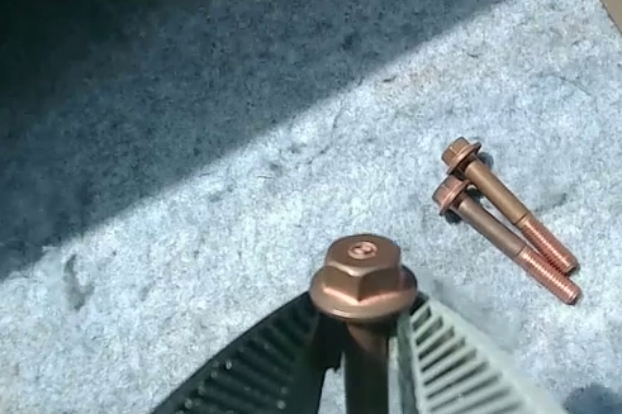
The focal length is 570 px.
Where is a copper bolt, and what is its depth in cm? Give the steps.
Pixel: (461, 157)
Edge pixels: (450, 144), (574, 269)
Span in pixels = sqrt((574 - 450)^2 + (269 - 144)^2) = 176 px
True span ≈ 7.6 cm
Distance from the camera = focal length * true span / span in pixels = 570 * 7.6 / 176 = 24.6 cm
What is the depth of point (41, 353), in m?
0.28
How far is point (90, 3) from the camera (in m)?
0.33
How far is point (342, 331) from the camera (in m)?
0.12
